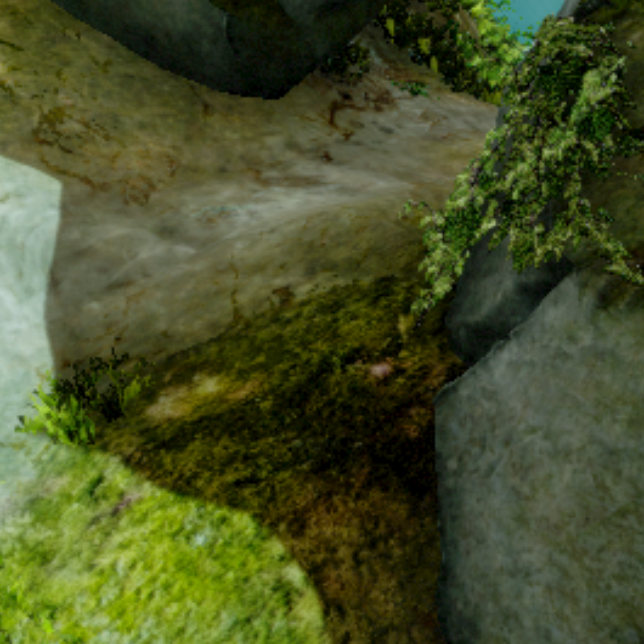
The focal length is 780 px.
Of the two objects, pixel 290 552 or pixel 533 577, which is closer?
pixel 533 577

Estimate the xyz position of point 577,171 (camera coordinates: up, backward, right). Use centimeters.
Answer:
(84, -425, 136)

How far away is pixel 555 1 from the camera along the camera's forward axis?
70429 millimetres

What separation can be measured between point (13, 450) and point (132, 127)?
4251 mm

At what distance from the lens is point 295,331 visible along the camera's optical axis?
238 inches

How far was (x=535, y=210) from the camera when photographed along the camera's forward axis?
4618 millimetres

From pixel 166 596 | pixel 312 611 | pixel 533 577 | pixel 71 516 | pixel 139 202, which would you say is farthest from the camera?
pixel 139 202

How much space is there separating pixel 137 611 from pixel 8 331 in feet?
9.64

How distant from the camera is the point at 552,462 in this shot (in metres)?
4.34

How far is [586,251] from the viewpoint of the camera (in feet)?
14.5

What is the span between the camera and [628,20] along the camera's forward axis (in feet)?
16.9

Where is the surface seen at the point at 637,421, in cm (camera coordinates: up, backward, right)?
(-44, -408, 152)

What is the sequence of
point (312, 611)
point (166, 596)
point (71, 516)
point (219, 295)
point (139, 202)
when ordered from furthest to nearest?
point (139, 202), point (219, 295), point (71, 516), point (166, 596), point (312, 611)

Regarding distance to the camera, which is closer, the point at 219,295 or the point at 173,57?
the point at 219,295

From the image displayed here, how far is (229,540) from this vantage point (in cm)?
496

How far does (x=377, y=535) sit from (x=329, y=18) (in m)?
7.24

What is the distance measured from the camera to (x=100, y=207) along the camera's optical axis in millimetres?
7925

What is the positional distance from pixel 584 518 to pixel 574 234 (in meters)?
1.40

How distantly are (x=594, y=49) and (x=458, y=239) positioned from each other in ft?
5.18

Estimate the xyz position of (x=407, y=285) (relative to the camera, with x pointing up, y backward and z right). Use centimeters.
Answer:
(31, -592, 61)

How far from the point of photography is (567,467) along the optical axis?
4288mm

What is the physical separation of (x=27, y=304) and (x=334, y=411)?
10.9ft

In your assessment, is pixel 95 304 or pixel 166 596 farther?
pixel 95 304
